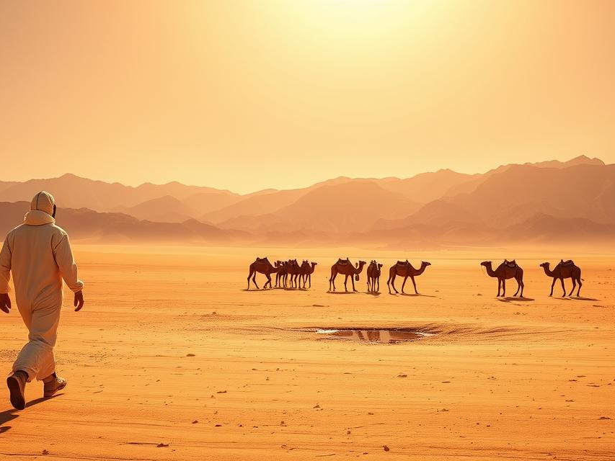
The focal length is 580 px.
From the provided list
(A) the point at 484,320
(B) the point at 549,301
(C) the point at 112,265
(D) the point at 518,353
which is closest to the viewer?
(D) the point at 518,353

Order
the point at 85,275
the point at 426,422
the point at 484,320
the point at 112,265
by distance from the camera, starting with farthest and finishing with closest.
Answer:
the point at 112,265 → the point at 85,275 → the point at 484,320 → the point at 426,422

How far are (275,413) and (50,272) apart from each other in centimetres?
345

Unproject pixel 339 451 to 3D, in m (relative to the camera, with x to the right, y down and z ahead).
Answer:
(0.31, 2.20, 5.73)

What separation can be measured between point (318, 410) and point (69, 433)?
113 inches

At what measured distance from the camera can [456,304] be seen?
2226 centimetres

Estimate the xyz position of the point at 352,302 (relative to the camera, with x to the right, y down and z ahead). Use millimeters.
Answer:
(1791, 2836, 22840)

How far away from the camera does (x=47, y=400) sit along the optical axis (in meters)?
7.51

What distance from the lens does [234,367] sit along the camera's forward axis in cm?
980

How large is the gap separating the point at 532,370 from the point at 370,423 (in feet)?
13.8

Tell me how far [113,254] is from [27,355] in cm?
6249

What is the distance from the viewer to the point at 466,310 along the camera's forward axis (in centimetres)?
2010

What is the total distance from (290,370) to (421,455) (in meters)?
4.16

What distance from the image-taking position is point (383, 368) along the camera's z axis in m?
9.78

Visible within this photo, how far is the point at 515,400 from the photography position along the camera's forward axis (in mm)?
7630

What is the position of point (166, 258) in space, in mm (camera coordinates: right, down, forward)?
(-15758, 3122, 64529)

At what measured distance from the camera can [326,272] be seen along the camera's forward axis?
45.3 meters

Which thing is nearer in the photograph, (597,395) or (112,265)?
(597,395)

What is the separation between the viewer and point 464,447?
19.3ft

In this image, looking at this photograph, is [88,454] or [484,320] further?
[484,320]

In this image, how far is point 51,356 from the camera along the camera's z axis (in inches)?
298

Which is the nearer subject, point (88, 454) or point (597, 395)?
point (88, 454)

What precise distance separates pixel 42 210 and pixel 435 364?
680 cm
